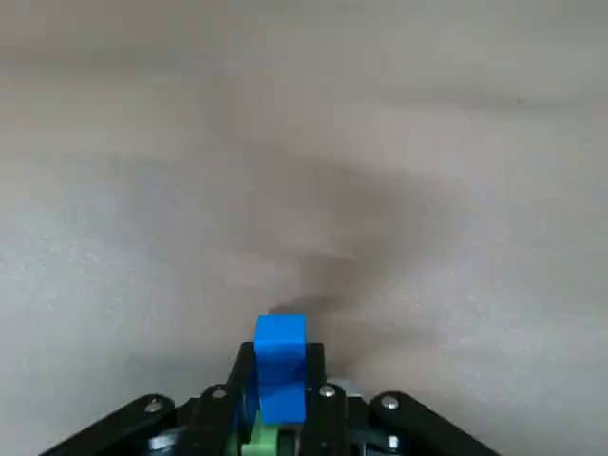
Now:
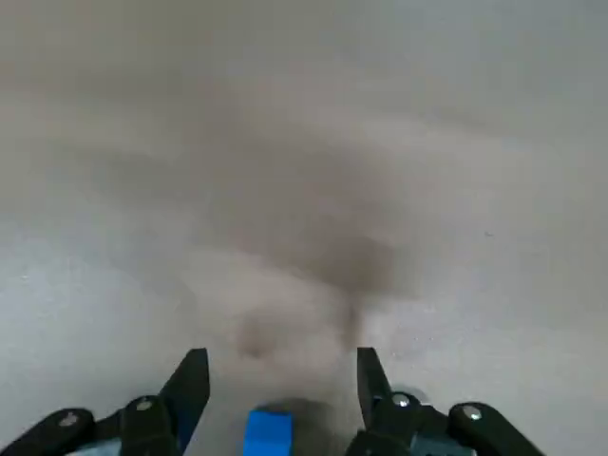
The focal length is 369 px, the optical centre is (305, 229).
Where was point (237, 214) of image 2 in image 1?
[231, 107]
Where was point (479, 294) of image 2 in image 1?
[516, 179]
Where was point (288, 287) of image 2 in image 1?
[294, 187]
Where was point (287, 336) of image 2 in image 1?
[297, 244]
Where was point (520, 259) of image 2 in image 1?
[566, 132]
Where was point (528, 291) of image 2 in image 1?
[577, 171]
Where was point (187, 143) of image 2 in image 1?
[171, 30]
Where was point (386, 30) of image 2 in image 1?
out of view
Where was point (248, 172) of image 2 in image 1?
[239, 56]
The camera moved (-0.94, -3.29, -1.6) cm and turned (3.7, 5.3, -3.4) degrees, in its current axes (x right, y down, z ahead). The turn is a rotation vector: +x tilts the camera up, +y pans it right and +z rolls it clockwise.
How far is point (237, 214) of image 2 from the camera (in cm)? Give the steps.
Same point in image 1: (231, 107)
Lens distortion: small
With the camera's turn undone = (231, 107) rotated by (-3.7, -5.3, 3.4) degrees = (203, 125)
Parallax in y = 125 - 214 = -89 px
Pixels from centre = 125 - 229 = -104 px
Depth = (focal length * move down - pixels from centre * move ahead) / parallax = (369 * (-3.29) - (-104) * (-1.6)) / (-89) = (-1214.01 - 166.4) / (-89) = -1380.41 / (-89) = 15.5 cm
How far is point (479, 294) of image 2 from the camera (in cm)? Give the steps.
Same point in image 1: (516, 179)
Lens distortion: small
With the camera's turn undone = (516, 179) rotated by (-3.7, -5.3, 3.4) degrees = (474, 216)
Parallax in y = 216 - 294 = -78 px
Pixels from centre = 216 - 229 = -13 px
Depth = (focal length * move down - pixels from centre * move ahead) / parallax = (369 * (-3.29) - (-13) * (-1.6)) / (-78) = (-1214.01 - 20.8) / (-78) = -1234.81 / (-78) = 15.8 cm
